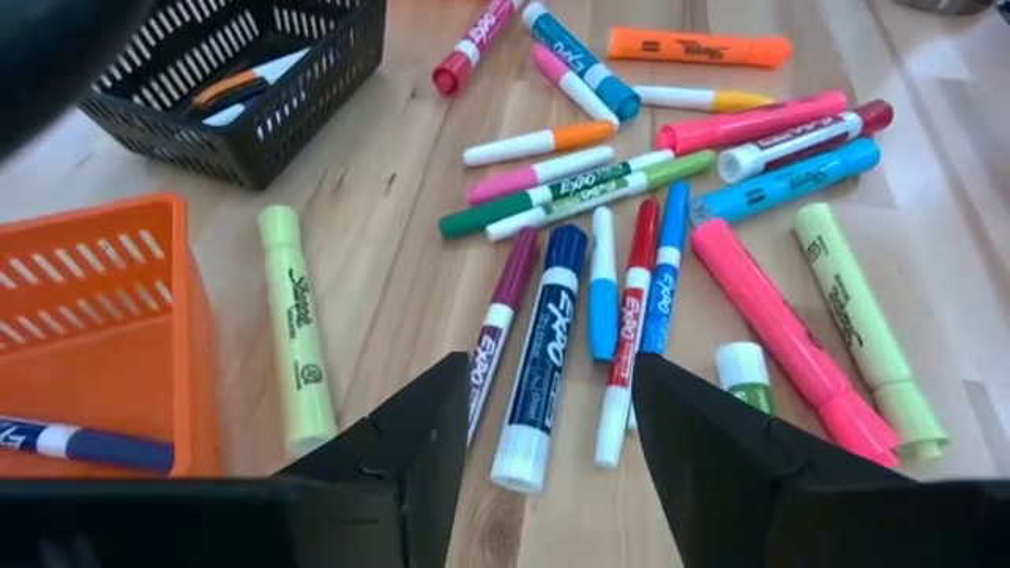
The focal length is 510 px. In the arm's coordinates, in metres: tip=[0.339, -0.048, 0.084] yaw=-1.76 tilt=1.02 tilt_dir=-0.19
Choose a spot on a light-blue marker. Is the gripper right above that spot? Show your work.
Light-blue marker: pixel (769, 190)
Going straight down, the gripper lands at: (538, 498)
Offset right in the picture ~ 0.120 m
Offset up in the picture ~ 0.144 m
Picture right, in the arm's axes = (cos(yaw), sin(yaw)) = (cos(-1.76), sin(-1.76)) = (-0.188, -0.982)
Picture up, in the arm's axes = (-sin(yaw), cos(yaw)) = (0.982, -0.188)
Move = offset right * picture right + offset up * picture up = 0.120 * (-0.188, -0.982) + 0.144 * (0.982, -0.188) = (0.119, -0.145) m
Target = tip + move = (0.339, -0.048) + (0.119, -0.145) = (0.458, -0.193) m
Distance to move = sqrt(0.119**2 + (-0.145)**2) = 0.188 m
Lined up (within 0.02 m)? 0.188 >= 0.02, so no
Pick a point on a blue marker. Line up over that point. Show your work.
Blue marker: pixel (524, 442)
Going straight down, the gripper lands at: (538, 498)
Offset right in the picture ~ -0.005 m
Offset up in the picture ~ 0.015 m
Picture right, in the arm's axes = (cos(yaw), sin(yaw)) = (cos(-1.76), sin(-1.76)) = (-0.188, -0.982)
Picture up, in the arm's axes = (-sin(yaw), cos(yaw)) = (0.982, -0.188)
Move = offset right * picture right + offset up * picture up = -0.005 * (-0.188, -0.982) + 0.015 * (0.982, -0.188) = (0.016, 0.002) m
Target = tip + move = (0.339, -0.048) + (0.016, 0.002) = (0.355, -0.046) m
Distance to move = sqrt(0.016**2 + 0.002**2) = 0.016 m
Lined up before the move (within 0.02 m)? 0.016 < 0.02, so yes
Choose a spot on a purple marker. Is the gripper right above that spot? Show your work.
Purple marker: pixel (507, 300)
Going straight down, the gripper lands at: (538, 498)
Offset right in the picture ~ -0.011 m
Offset up in the picture ~ 0.079 m
Picture right, in the arm's axes = (cos(yaw), sin(yaw)) = (cos(-1.76), sin(-1.76)) = (-0.188, -0.982)
Picture up, in the arm's axes = (-sin(yaw), cos(yaw)) = (0.982, -0.188)
Move = offset right * picture right + offset up * picture up = -0.011 * (-0.188, -0.982) + 0.079 * (0.982, -0.188) = (0.080, -0.004) m
Target = tip + move = (0.339, -0.048) + (0.080, -0.004) = (0.419, -0.052) m
Distance to move = sqrt(0.080**2 + (-0.004)**2) = 0.080 m
Lined up (within 0.02 m)? 0.080 >= 0.02, so no
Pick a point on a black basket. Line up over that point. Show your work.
Black basket: pixel (205, 38)
Going straight down, the gripper lands at: (538, 498)
Offset right in the picture ~ -0.193 m
Offset up in the picture ~ 0.252 m
Picture right, in the arm's axes = (cos(yaw), sin(yaw)) = (cos(-1.76), sin(-1.76)) = (-0.188, -0.982)
Picture up, in the arm's axes = (-sin(yaw), cos(yaw)) = (0.982, -0.188)
Move = offset right * picture right + offset up * picture up = -0.193 * (-0.188, -0.982) + 0.252 * (0.982, -0.188) = (0.284, 0.142) m
Target = tip + move = (0.339, -0.048) + (0.284, 0.142) = (0.623, 0.094) m
Distance to move = sqrt(0.284**2 + 0.142**2) = 0.318 m
Lined up before the move (within 0.02 m)? 0.318 >= 0.02, so no
